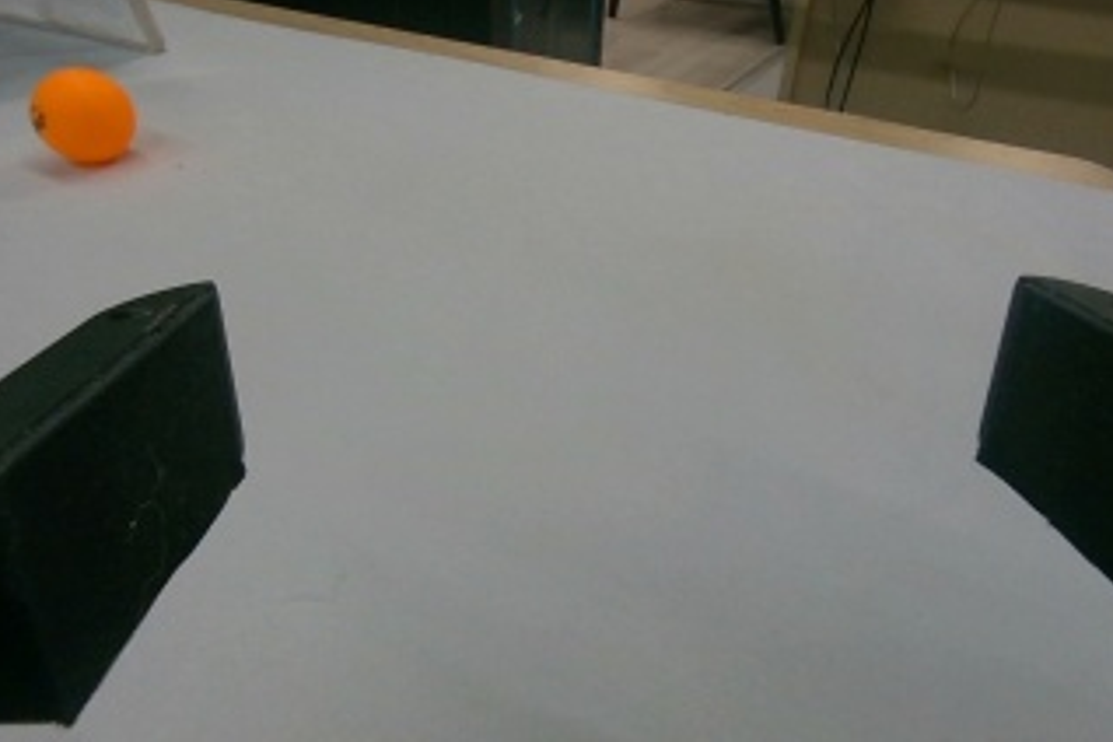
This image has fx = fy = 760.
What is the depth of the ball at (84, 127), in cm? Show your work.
Real size ~ 4.2 cm
Edges: (84, 68), (84, 166)
Size in the image = 166 - 68 = 98 px
Distance from the camera = focal length * real size / size in the image = 760 * 4.2 / 98 = 32.6 cm
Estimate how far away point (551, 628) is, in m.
0.157
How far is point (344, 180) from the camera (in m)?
0.335
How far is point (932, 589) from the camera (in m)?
0.165
